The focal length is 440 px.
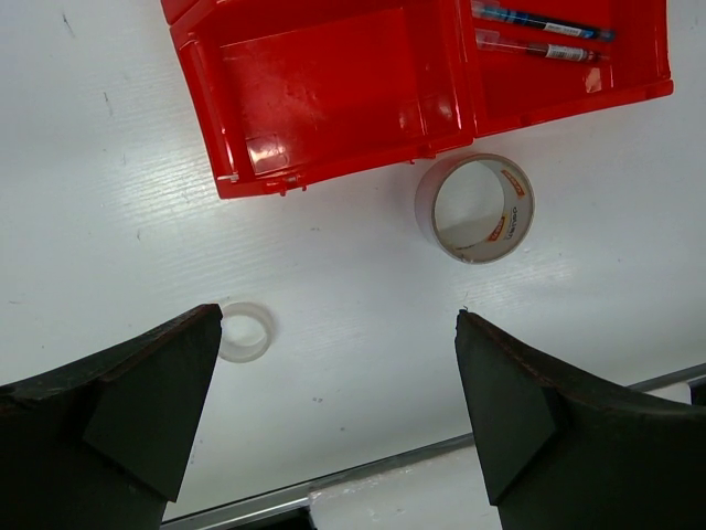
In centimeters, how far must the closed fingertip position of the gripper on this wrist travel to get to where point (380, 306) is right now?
24.1

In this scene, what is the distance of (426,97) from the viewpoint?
12.89 inches

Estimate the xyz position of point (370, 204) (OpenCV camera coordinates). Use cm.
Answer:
(1.4, -5.4, 36.4)

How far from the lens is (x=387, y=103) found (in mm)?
343

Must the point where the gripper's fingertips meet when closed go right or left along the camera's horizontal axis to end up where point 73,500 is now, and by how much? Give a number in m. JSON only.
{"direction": "left", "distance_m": 0.043}

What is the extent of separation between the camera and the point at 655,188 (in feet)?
1.268

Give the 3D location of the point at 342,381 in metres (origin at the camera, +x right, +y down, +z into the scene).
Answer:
(-0.010, 0.104, 0.402)

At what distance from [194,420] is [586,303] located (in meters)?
0.388

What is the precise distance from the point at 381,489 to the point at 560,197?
32.8 cm

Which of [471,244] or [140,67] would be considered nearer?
[140,67]

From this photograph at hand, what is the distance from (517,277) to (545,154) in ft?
0.362

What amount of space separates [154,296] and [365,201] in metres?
0.195

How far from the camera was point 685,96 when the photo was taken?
0.369 m

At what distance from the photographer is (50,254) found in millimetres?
347

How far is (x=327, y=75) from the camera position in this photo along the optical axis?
0.334 metres

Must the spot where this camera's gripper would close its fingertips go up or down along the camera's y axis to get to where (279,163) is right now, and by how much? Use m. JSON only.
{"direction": "up", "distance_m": 0.100}

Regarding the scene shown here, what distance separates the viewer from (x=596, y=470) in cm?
6.3

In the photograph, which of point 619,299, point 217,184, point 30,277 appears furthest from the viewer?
point 619,299

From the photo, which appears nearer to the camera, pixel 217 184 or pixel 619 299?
pixel 217 184

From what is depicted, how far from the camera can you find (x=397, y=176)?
36.1cm

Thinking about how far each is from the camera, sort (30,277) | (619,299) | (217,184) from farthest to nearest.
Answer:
1. (619,299)
2. (30,277)
3. (217,184)

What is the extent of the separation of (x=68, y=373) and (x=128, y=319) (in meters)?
0.312

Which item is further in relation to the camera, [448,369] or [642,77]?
[448,369]

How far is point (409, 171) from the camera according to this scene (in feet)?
1.184

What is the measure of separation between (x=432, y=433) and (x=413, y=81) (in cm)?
32.4

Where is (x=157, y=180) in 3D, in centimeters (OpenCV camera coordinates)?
(-15.5, -7.0, 34.2)

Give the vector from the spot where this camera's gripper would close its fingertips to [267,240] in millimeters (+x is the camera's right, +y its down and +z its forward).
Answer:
(-65, -41, 213)
